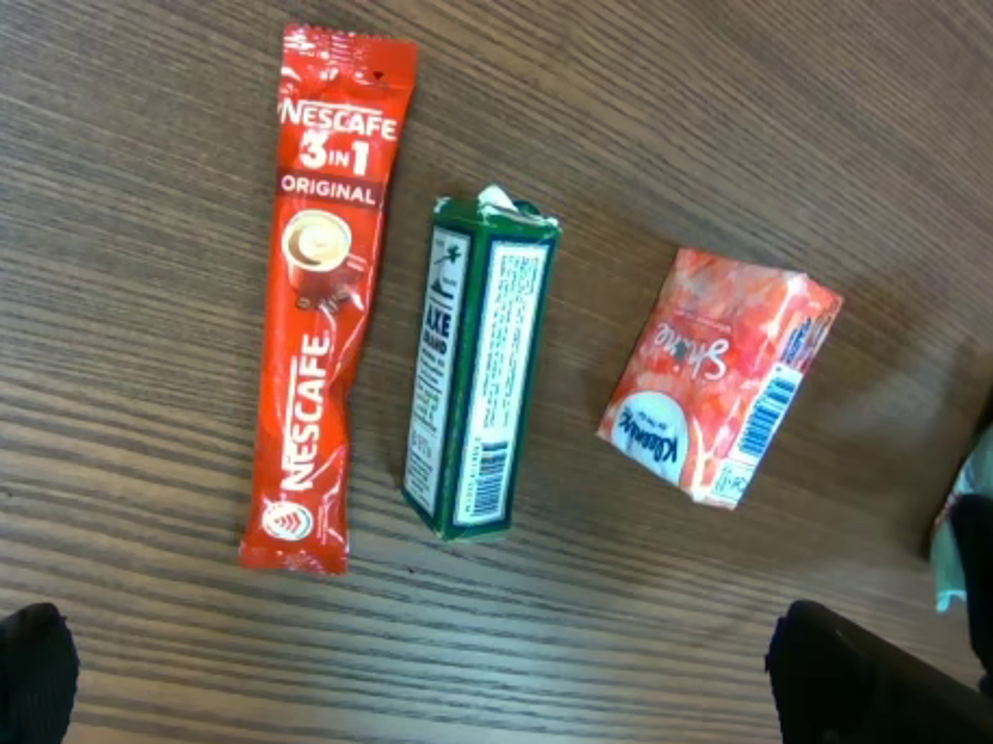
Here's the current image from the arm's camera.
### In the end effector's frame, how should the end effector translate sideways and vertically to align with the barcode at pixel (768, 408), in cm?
Right 10.4 centimetres; down 2.6 centimetres

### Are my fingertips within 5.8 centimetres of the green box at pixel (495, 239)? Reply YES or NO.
NO

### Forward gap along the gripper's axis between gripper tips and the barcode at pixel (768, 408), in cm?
11.9 centimetres

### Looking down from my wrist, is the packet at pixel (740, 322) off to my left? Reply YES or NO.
NO

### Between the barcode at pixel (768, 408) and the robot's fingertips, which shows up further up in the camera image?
The barcode at pixel (768, 408)

